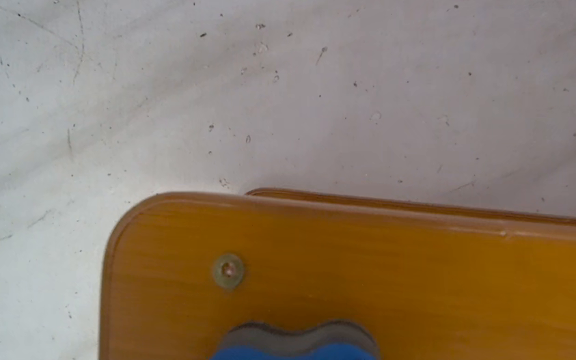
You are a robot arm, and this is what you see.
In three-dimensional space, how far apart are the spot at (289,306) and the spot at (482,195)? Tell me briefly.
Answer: It's about 0.170 metres.
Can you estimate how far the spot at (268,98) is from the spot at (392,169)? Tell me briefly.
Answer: 0.075 metres or so.
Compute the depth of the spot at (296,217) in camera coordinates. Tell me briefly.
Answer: Depth: 0.104 metres.
